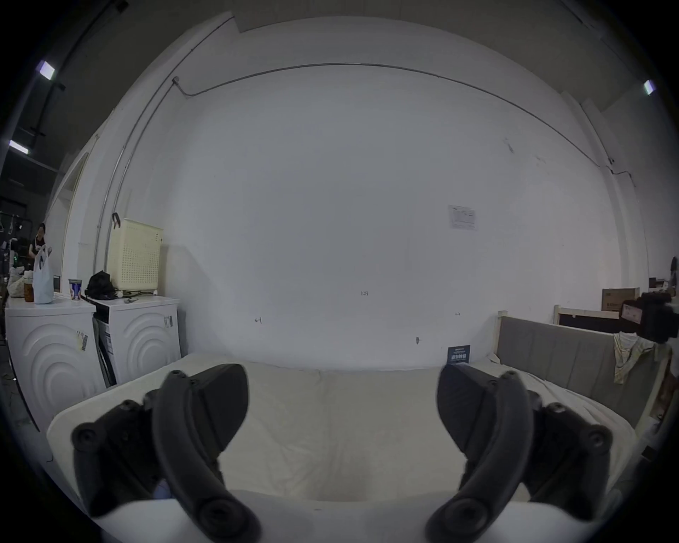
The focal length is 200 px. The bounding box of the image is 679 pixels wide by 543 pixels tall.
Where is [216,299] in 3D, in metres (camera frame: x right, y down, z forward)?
(-0.831, 0.182, 1.184)

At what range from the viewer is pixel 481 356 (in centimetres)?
109.4

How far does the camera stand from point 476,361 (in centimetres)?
106.4

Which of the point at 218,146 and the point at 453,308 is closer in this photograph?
the point at 453,308

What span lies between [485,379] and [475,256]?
54.55 inches

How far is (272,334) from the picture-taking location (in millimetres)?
1152

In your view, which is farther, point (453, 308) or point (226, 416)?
point (453, 308)

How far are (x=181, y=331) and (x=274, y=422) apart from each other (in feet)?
3.84

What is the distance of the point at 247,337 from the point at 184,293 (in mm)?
613

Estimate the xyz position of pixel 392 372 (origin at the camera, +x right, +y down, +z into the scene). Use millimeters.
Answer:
(300, 578, 1040)

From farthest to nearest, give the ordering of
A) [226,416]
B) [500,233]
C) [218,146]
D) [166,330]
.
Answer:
1. [218,146]
2. [500,233]
3. [166,330]
4. [226,416]

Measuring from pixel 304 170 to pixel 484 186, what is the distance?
1327mm

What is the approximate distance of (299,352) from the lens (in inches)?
44.78

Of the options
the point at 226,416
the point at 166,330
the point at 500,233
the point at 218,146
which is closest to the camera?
the point at 226,416

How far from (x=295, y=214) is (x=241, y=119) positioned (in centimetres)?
112.1

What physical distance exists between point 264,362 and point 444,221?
57.63 inches

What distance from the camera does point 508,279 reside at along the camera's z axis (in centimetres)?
112.7

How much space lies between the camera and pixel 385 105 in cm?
123.0

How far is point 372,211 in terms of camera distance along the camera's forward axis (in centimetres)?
118.7

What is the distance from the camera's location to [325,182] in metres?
1.21

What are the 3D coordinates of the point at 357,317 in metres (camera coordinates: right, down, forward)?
(0.101, 0.266, 1.145)

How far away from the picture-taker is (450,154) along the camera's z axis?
1.20 m

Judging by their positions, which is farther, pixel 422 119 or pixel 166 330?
pixel 422 119
